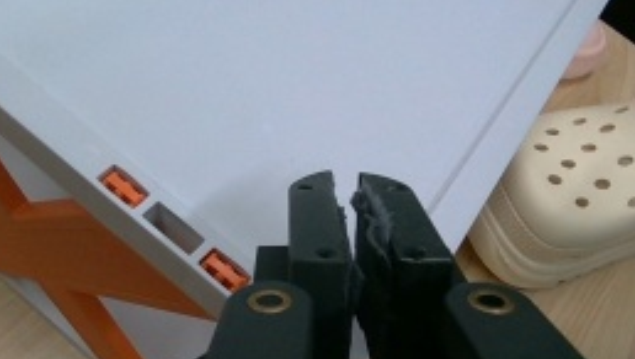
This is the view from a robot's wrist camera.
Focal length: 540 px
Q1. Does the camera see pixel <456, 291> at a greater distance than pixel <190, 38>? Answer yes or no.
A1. No

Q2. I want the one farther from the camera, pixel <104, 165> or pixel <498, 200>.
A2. pixel <498, 200>

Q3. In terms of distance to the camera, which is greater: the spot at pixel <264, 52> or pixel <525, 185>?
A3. pixel <525, 185>

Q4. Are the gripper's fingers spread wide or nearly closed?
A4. The gripper's fingers are nearly closed, with only a narrow gap between them.

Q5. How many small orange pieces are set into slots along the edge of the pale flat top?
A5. There are two small orange pieces in the slots.

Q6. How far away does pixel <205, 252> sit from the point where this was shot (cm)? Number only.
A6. 10.2

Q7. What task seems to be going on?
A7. The gripper is held over a pale flat-topped object with orange parts, perhaps to handle it, but the exact task isn't clear.

